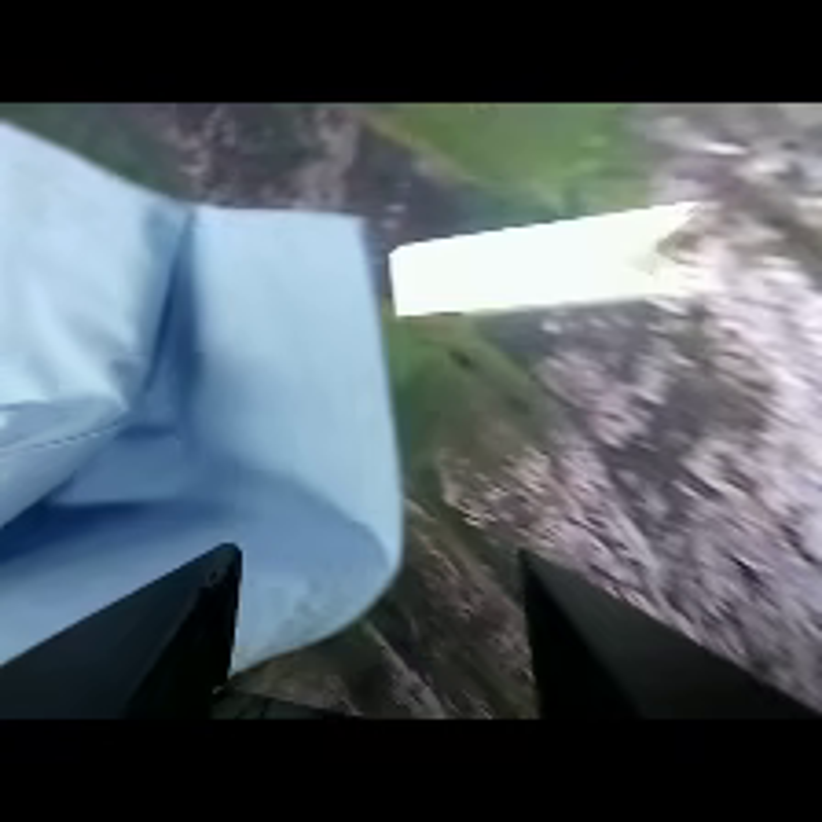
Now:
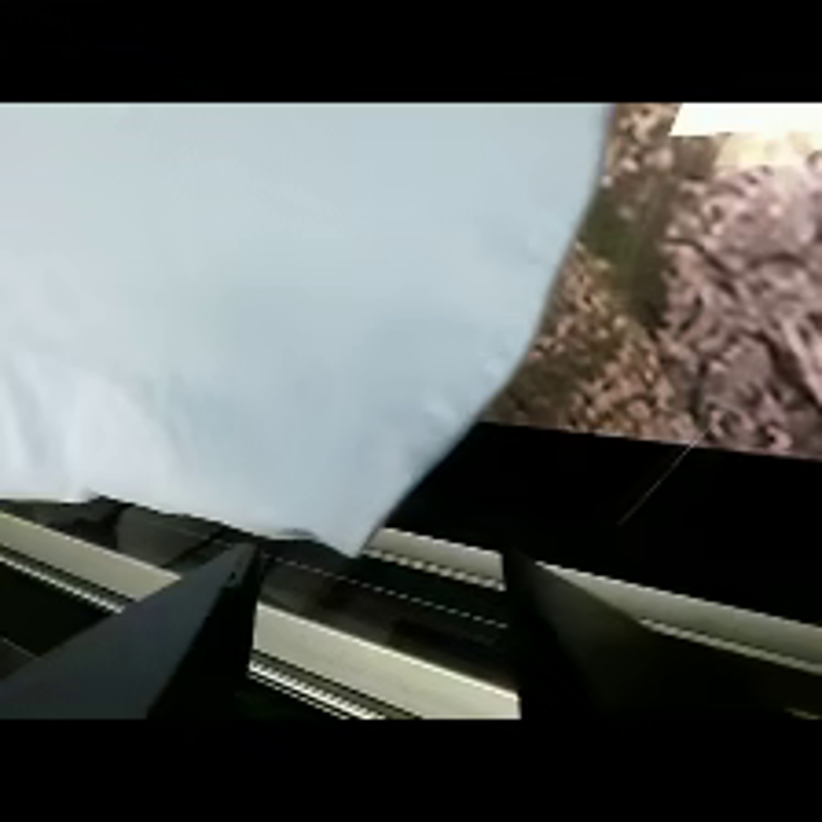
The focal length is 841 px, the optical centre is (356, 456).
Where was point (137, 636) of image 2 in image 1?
on the gripper
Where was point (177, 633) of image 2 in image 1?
on the gripper
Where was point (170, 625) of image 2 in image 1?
on the gripper
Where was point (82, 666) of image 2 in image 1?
on the gripper
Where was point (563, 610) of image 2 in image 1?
on the gripper
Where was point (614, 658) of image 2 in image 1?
on the gripper
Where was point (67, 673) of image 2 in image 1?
on the gripper
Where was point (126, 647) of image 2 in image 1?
on the gripper
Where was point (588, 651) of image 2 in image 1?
on the gripper
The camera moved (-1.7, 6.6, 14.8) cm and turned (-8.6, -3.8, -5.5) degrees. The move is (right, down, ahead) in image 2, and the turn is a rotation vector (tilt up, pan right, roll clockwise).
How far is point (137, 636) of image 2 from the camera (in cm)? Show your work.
Match in image 1: it moves with the camera, so can't triangulate
Depth by eye ~ 11.9 cm
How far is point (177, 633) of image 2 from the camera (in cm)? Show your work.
Match in image 1: it moves with the camera, so can't triangulate
Depth by eye ~ 12.1 cm
